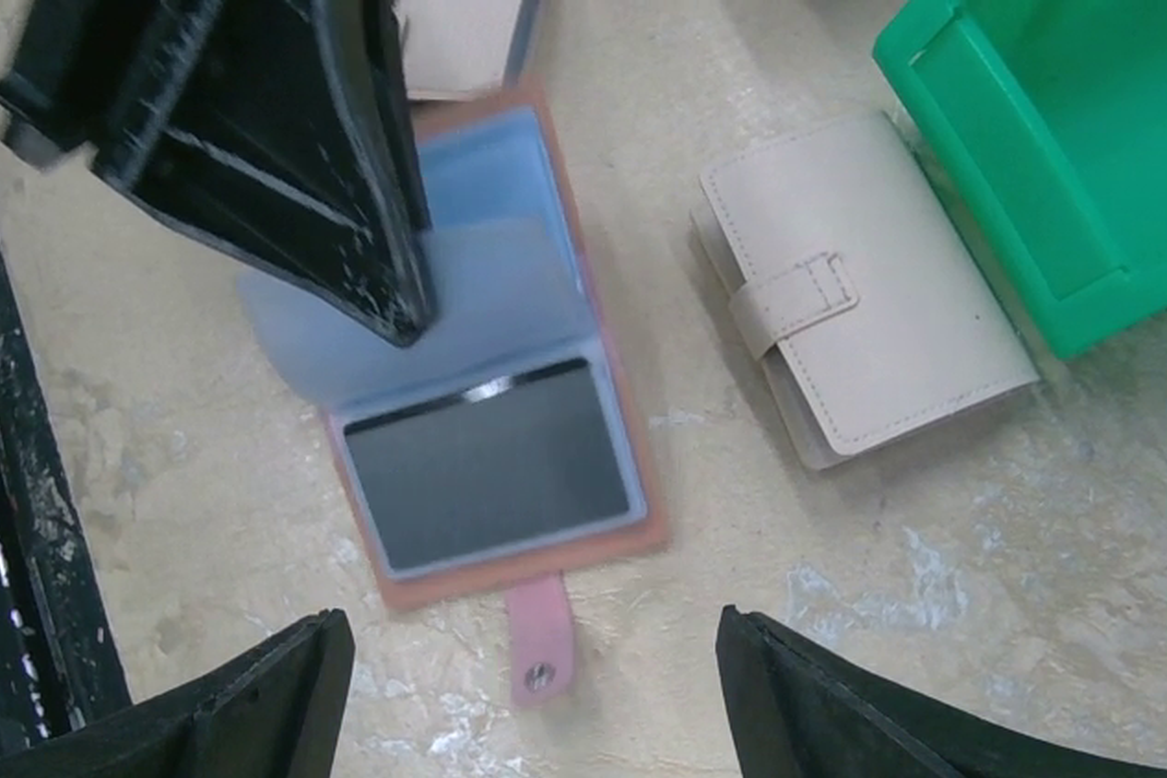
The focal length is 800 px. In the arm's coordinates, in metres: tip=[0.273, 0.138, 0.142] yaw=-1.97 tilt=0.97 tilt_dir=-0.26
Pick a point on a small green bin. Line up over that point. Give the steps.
Small green bin: pixel (1114, 111)
Where the gripper would land: (615, 640)
Offset right in the picture ≈ 0.177 m
Offset up in the picture ≈ 0.174 m
Picture right, in the arm's axes = (cos(yaw), sin(yaw)) = (cos(-1.97), sin(-1.97)) = (-0.389, -0.921)
Picture up, in the arm's axes = (-sin(yaw), cos(yaw)) = (0.921, -0.389)
Move = offset right × picture right + offset up × picture up = 0.177 × (-0.389, -0.921) + 0.174 × (0.921, -0.389) = (0.091, -0.231) m
Goal = tip + move = (0.273, 0.138) + (0.091, -0.231) = (0.364, -0.093) m
Distance to move = √(0.091² + (-0.231)²) = 0.248 m
Already lined up (within 0.02 m)? 0.248 ≥ 0.02, so no
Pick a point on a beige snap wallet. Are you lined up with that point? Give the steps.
Beige snap wallet: pixel (880, 340)
Where the gripper would land: (615, 640)
Offset right in the picture ≈ 0.088 m
Offset up in the picture ≈ 0.088 m
Picture right, in the arm's axes = (cos(yaw), sin(yaw)) = (cos(-1.97), sin(-1.97)) = (-0.389, -0.921)
Picture up, in the arm's axes = (-sin(yaw), cos(yaw)) = (0.921, -0.389)
Move = offset right × picture right + offset up × picture up = 0.088 × (-0.389, -0.921) + 0.088 × (0.921, -0.389) = (0.047, -0.115) m
Goal = tip + move = (0.273, 0.138) + (0.047, -0.115) = (0.320, 0.023) m
Distance to move = √(0.047² + (-0.115)²) = 0.124 m
Lined up (within 0.02 m)? 0.124 ≥ 0.02, so no
